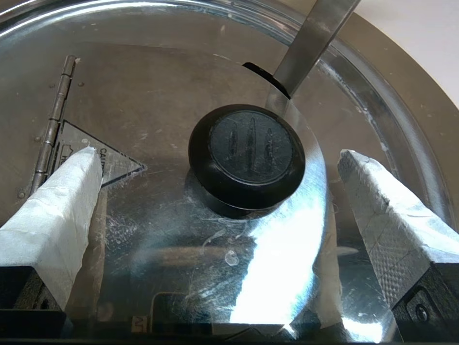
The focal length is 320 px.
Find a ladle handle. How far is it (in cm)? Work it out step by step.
Location: (310, 44)
Edges: (298, 30), (326, 49)
Size in pixels = √((326 - 298)² + (49 - 30)²) = 34 px
Real size ≈ 1.5 cm
Depth = focal length · real size / size in pixels = 320 · 1.5 / 34 = 14.1 cm
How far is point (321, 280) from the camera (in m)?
0.125
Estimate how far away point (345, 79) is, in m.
0.176
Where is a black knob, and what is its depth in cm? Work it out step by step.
Location: (247, 158)
Edges: (213, 110), (280, 203)
Size in pixels = √((280 - 213)² + (203 - 110)²) = 115 px
Real size ≈ 4.5 cm
Depth = focal length · real size / size in pixels = 320 · 4.5 / 115 = 12.5 cm
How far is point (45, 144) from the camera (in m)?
0.142
